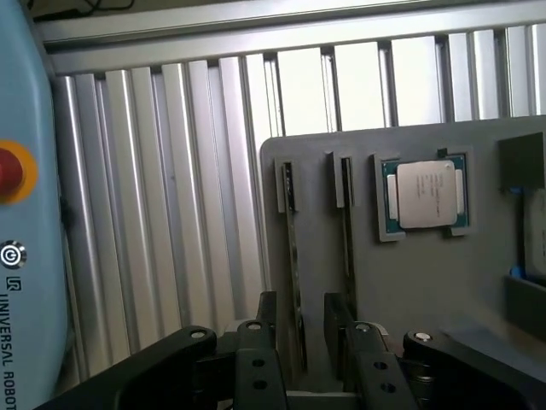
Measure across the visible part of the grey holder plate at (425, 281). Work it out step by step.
True size ≈ 17.1 cm
Edge pixels: (270, 266), (516, 246)
Size in the image = √((516 - 270)² + (266 - 246)²) = 247 px
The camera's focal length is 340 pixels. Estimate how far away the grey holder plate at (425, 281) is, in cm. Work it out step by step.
Depth = focal length × true size / size in the image = 340 × 17.1 / 247 = 23.5 cm
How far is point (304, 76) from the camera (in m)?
0.235
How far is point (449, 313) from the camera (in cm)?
23.3
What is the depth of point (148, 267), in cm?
24.3
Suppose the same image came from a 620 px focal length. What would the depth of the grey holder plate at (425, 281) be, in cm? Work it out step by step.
Depth = focal length × true size / size in the image = 620 × 17.1 / 247 = 42.9 cm
